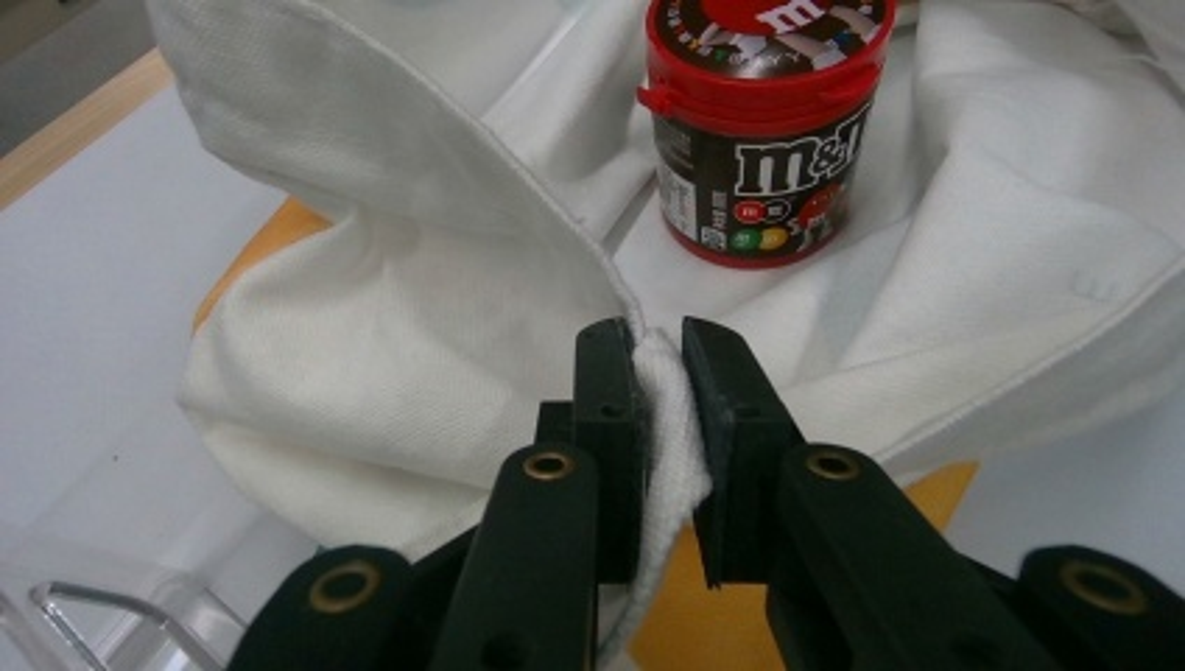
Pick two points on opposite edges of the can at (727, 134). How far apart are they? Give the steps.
Physical span ≈ 5.6 cm
Edge pixels: (655, 134), (862, 134)
Apparent span = 862 − 655 = 207 px
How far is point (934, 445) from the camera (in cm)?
11.1
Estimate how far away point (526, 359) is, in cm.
12.4
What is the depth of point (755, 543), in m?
0.077
